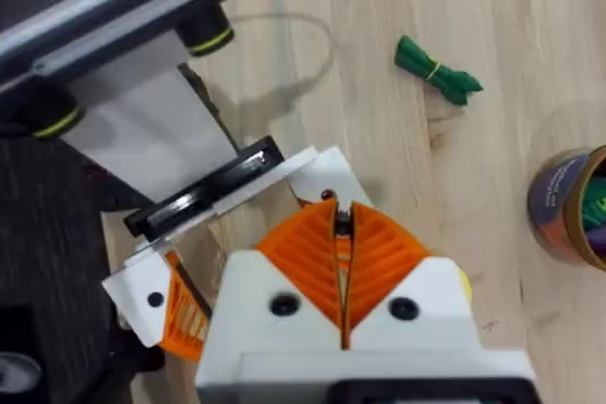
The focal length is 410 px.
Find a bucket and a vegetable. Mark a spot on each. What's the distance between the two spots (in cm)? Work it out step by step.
Bucket: at (561, 200), depth ≈ 40.8 cm
Vegetable: at (438, 70), depth ≈ 43.6 cm
Difference across the image ≈ 18.0 cm
Depth difference = 43.6 - 40.8 = 2.8 cm
Distance = √(difference across the image² + depth difference²) = √(18.0² + 2.8²) = 18.2 cm
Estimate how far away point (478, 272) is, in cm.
47.8
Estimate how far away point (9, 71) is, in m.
0.123
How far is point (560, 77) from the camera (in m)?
0.478
